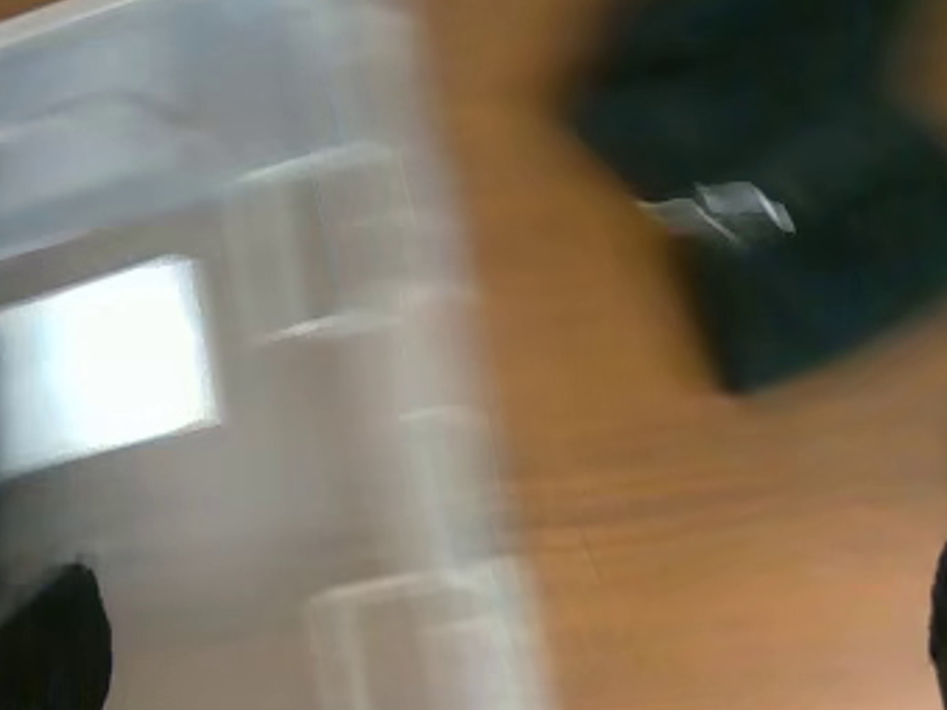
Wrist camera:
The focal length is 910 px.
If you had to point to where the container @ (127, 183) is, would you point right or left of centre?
left
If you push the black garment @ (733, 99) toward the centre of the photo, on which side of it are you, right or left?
right
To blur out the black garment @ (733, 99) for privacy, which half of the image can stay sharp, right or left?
left
